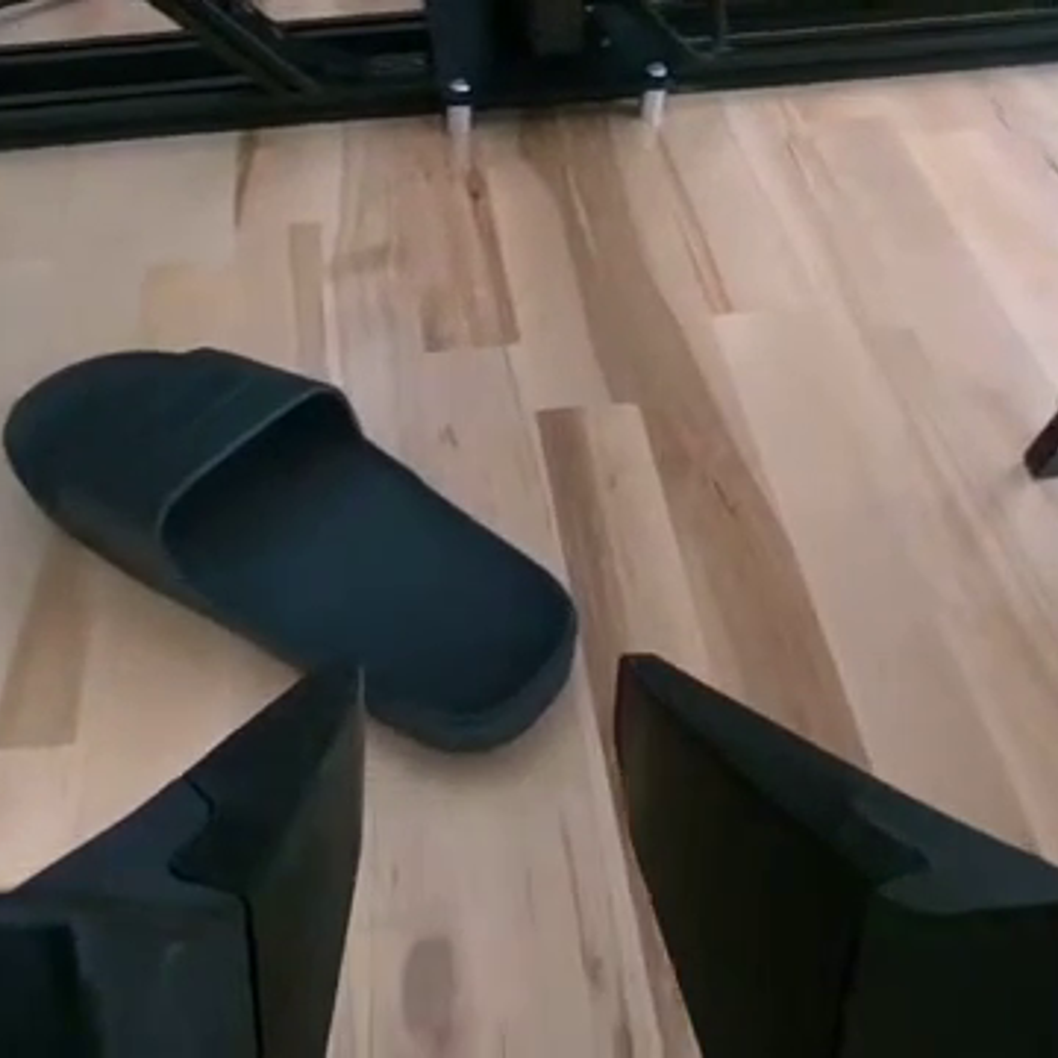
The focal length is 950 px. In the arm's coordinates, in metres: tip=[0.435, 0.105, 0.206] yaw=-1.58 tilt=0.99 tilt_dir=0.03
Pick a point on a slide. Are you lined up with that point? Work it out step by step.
Slide: pixel (292, 545)
Where the gripper would land if lowered straight down: (494, 1014)
Error right in the picture ≈ -0.064 m
Error up in the picture ≈ 0.146 m
Picture right, in the arm's axes = (cos(yaw), sin(yaw)) = (cos(-1.58), sin(-1.58)) = (-0.009, -1.000)
Picture up, in the arm's axes = (-sin(yaw), cos(yaw)) = (1.000, -0.009)
Move = error right × picture right + error up × picture up = -0.064 × (-0.009, -1.000) + 0.146 × (1.000, -0.009) = (0.147, 0.063) m
Target = tip + move = (0.435, 0.105) + (0.147, 0.063) = (0.582, 0.168) m
Length of the move = √(0.147² + 0.063²) = 0.160 m
Lined up (within 0.02 m)? 0.160 ≥ 0.02, so no
